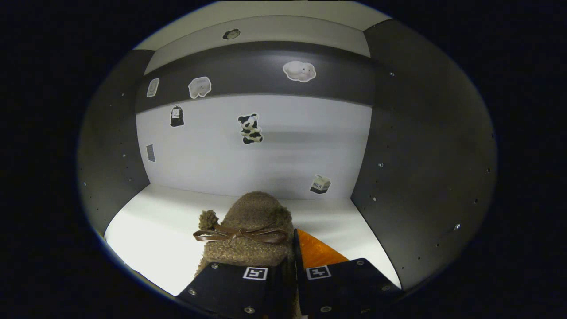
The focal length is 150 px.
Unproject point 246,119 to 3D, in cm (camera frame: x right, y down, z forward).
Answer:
(-6.0, -7.8, 20.9)

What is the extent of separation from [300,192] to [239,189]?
0.120 meters

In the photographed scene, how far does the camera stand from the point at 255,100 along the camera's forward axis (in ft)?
0.642

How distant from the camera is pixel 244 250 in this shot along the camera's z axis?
76 millimetres

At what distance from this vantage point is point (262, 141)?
0.741 ft

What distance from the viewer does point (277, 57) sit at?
164 mm

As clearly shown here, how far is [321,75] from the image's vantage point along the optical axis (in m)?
0.178

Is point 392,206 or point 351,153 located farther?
point 351,153

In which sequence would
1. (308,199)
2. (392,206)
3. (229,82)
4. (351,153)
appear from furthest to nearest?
(308,199) > (351,153) > (229,82) > (392,206)

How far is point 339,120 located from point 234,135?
0.580 ft

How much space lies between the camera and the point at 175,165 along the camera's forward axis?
23.7cm

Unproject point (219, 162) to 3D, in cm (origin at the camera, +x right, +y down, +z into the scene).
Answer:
(-11.8, 0.0, 24.0)

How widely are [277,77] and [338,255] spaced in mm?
253

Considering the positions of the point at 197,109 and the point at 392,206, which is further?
the point at 197,109

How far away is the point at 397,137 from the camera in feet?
0.488

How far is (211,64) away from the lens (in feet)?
0.522

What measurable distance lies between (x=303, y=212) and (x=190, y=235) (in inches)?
8.04

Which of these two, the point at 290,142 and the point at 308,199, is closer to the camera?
the point at 290,142

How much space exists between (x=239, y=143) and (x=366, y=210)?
0.262m

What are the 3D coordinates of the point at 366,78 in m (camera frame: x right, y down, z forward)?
(0.147, -0.169, 0.174)

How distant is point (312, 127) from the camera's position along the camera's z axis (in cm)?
21.7

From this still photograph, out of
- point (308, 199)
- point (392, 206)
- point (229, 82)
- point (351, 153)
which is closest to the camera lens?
point (392, 206)

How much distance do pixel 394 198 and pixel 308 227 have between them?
14.4 centimetres
